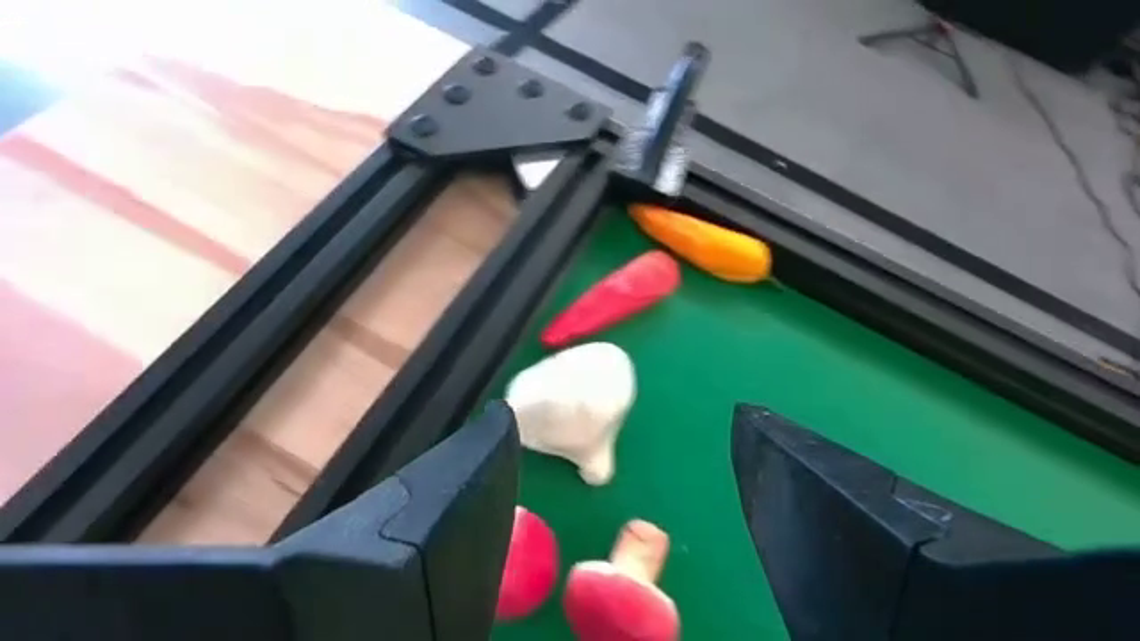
- Would you say the whitish bulb is wider than 0.015 m?
- Yes.
